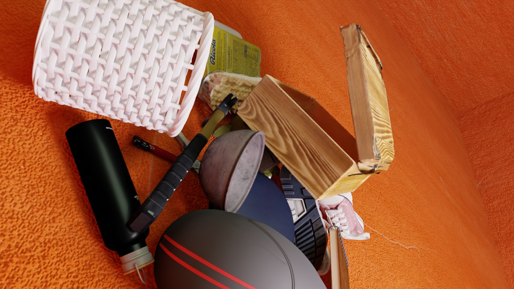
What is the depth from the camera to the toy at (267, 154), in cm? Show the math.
Opposite edges: (218, 127), (279, 174)
Real size across the view ≈ 16.2 cm
Size in pixels = √((279 − 218)² + (174 − 127)²) = 77 px
Focal length ≈ 370 px
Depth = focal length × real size ÷ size in pixels = 370 × 16.2 ÷ 77 = 77.8 cm
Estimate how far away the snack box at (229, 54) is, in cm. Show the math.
Opposite edges: (206, 63), (260, 63)
Real size across the view ≈ 12.4 cm
Size in pixels = 260 − 206 = 54 px
Depth = focal length × real size ÷ size in pixels = 370 × 12.4 ÷ 54 = 85.0 cm
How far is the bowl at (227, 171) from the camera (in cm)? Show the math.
Opposite edges: (232, 131), (231, 212)
Real size across the view ≈ 13.1 cm
Size in pixels = √((232 − 231)² + (212 − 131)²) = 81 px
Depth = focal length × real size ÷ size in pixels = 370 × 13.1 ÷ 81 = 59.8 cm
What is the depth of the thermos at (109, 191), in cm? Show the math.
Opposite edges: (85, 121), (144, 283)
Real size across the view ≈ 23.9 cm
Size in pixels = √((144 − 85)² + (283 − 121)²) = 172 px
Depth = focal length × real size ÷ size in pixels = 370 × 23.9 ÷ 172 = 51.4 cm
